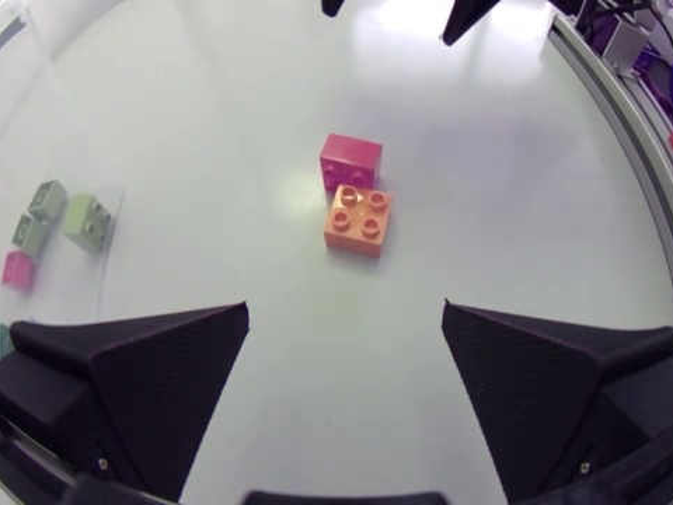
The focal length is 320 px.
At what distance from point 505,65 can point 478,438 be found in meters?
0.315

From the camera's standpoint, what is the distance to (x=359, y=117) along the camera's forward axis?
0.218 meters

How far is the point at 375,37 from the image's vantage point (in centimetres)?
25.9

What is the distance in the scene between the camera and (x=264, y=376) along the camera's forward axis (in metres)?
0.158

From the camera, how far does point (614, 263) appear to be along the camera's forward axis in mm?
164

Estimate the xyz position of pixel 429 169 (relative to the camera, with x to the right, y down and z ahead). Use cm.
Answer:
(6.2, -5.5, 19.8)

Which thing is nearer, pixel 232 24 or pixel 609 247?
pixel 609 247

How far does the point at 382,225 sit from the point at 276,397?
107 millimetres

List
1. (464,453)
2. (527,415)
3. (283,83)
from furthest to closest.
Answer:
(283,83) → (464,453) → (527,415)

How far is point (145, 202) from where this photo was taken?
202 millimetres

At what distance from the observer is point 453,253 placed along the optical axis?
0.177m

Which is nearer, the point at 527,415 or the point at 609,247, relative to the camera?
the point at 527,415

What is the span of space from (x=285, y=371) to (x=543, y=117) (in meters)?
0.277

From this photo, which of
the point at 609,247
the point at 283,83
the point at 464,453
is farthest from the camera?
the point at 283,83

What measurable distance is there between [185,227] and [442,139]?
18.7 cm

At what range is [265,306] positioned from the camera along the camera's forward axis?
17.2cm

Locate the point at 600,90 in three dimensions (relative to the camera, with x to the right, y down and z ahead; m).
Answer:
(0.272, -0.160, 0.209)

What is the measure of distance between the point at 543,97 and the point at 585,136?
5.4 centimetres

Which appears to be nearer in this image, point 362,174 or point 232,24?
point 362,174

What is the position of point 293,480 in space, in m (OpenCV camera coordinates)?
(-0.023, 0.121, 0.136)

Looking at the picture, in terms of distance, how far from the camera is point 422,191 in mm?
192

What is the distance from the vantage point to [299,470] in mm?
138

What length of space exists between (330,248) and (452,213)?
7.8cm
